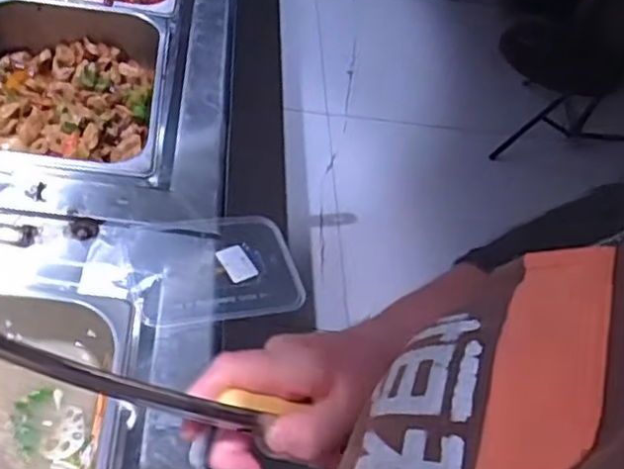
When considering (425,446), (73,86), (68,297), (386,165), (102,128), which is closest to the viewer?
(425,446)

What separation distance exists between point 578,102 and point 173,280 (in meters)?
1.88

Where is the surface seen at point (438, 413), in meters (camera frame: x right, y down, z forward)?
(0.048, 0.070, 0.289)

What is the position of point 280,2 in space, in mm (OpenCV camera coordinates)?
(-111, -816, 2326)

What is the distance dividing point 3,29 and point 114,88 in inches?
7.51

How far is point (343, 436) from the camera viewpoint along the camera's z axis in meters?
0.38

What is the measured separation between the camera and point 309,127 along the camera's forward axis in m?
2.08

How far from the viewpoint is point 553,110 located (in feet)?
7.01

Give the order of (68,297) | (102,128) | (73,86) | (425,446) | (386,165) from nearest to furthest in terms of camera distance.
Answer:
(425,446) < (68,297) < (102,128) < (73,86) < (386,165)

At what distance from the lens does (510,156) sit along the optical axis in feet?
7.01

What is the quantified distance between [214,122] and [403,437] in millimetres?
616

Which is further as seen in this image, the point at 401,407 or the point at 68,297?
the point at 68,297

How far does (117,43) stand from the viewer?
93.7 cm

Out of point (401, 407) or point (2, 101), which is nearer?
point (401, 407)

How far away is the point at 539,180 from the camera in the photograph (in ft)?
6.86

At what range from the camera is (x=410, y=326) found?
433mm

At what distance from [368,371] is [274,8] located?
2.10 meters

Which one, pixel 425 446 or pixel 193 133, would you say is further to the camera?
pixel 193 133

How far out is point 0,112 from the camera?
0.78m

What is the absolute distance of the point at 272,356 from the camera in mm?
378

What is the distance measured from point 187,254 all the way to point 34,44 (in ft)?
1.56

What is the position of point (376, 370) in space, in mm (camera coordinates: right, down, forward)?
(33, 73, 389)

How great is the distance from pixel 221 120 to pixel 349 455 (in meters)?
0.59
